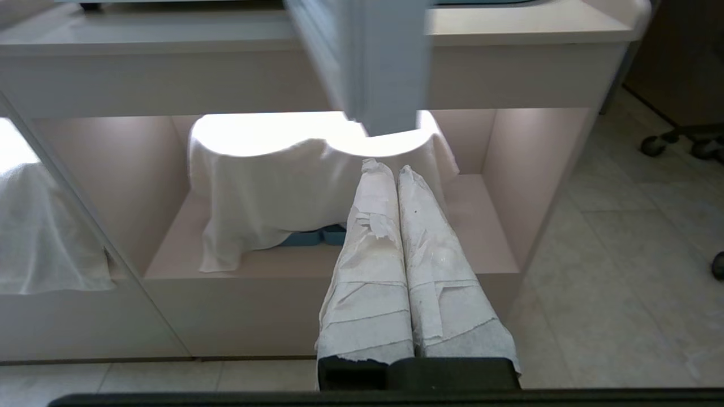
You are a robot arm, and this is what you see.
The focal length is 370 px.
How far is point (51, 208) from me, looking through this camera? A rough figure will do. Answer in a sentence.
That's 75 centimeters.
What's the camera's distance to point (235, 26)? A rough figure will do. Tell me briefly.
Approximately 48 centimeters.
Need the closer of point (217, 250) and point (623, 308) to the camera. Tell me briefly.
Should be point (217, 250).
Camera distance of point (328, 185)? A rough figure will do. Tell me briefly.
About 73 centimeters from the camera.
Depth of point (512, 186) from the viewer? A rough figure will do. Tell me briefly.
Estimated at 81 centimeters.
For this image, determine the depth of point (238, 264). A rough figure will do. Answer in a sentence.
It's roughly 81 centimeters from the lens.
